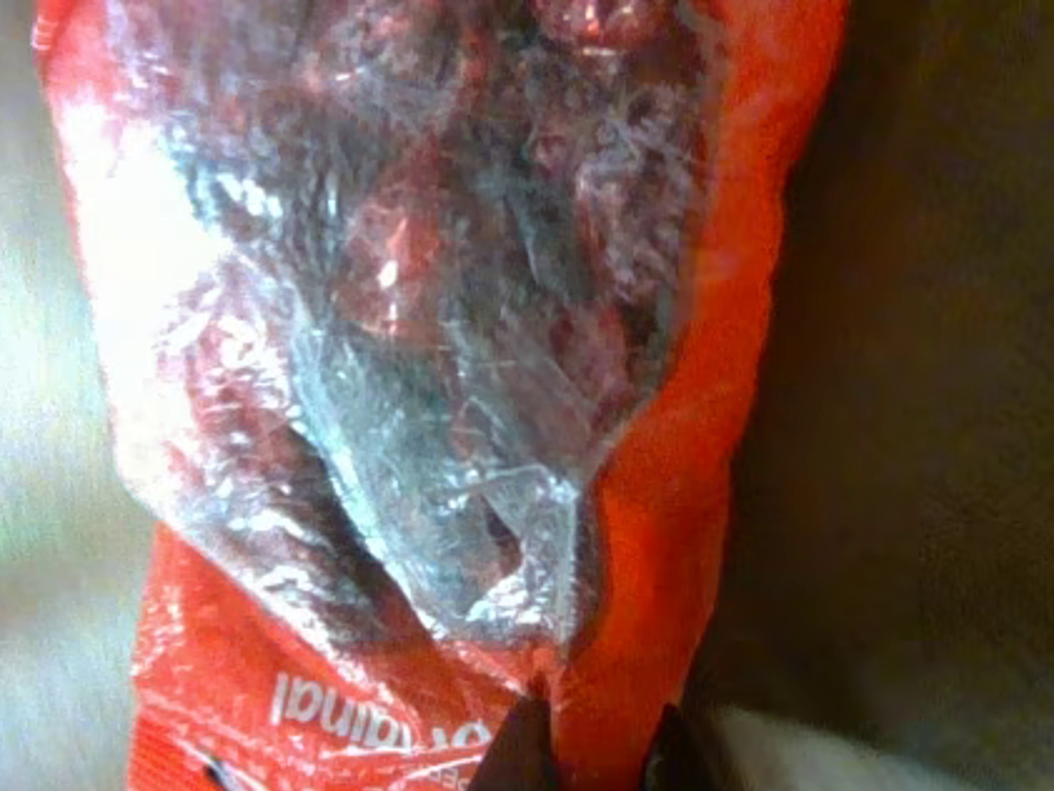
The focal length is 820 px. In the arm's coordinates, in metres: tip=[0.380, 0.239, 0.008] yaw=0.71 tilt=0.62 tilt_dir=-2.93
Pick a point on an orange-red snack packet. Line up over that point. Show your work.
Orange-red snack packet: at (429, 199)
Spot straight below the gripper: (658, 691)
Offset right in the picture ≈ -0.011 m
Offset up in the picture ≈ 0.061 m
Picture right, in the arm's axes = (cos(yaw), sin(yaw)) = (cos(0.71), sin(0.71)) = (0.758, 0.652)
Picture up, in the arm's axes = (-sin(yaw), cos(yaw)) = (-0.652, 0.758)
Move = offset right * picture right + offset up * picture up = -0.011 * (0.758, 0.652) + 0.061 * (-0.652, 0.758) = (-0.048, 0.039) m
New position = tip + move = (0.380, 0.239) + (-0.048, 0.039) = (0.332, 0.278) m
Length of the move = sqrt((-0.048)^2 + 0.039^2) = 0.062 m
Lined up before the move (within 0.02 m)? 0.062 >= 0.02, so no
